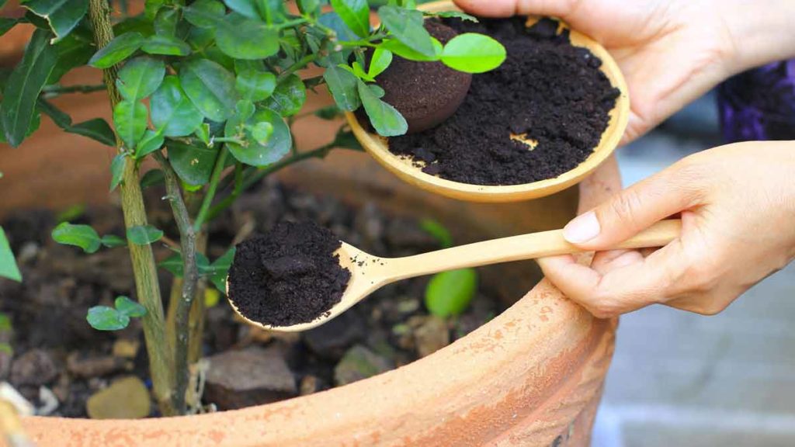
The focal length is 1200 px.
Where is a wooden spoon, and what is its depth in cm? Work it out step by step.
Position in the image: (456, 258)
Edge pixels: (230, 302), (678, 223)
Apparent size = √((678 - 230)² + (302 - 223)²) = 455 px
Physical size ≈ 23.0 cm
Distance = focal length × physical size / apparent size = 1200 × 23.0 / 455 = 60.7 cm
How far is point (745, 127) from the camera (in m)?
0.794
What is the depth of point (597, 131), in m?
0.658
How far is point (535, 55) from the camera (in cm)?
68.9
